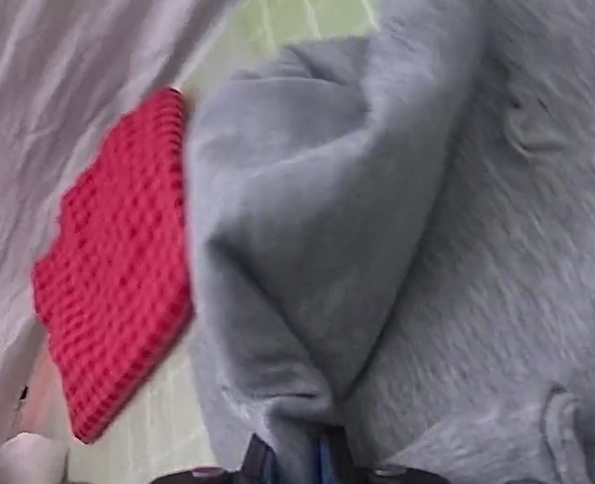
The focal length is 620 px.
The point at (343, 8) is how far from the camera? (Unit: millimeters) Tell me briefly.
Depth: 322 millimeters.
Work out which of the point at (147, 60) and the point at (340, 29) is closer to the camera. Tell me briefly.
The point at (340, 29), it seems.
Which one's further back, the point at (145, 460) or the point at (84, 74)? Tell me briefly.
I'd go with the point at (84, 74).
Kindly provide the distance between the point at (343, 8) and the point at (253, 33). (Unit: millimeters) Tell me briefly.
~99 millimeters
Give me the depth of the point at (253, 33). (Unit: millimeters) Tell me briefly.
Depth: 404 millimeters.
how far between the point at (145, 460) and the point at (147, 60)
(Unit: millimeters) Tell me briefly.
Straight line: 306 millimeters.
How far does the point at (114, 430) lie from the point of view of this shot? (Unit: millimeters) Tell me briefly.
It's roughly 451 millimeters from the lens.
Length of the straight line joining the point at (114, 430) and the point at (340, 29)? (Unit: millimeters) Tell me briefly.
Close to 332 millimeters.
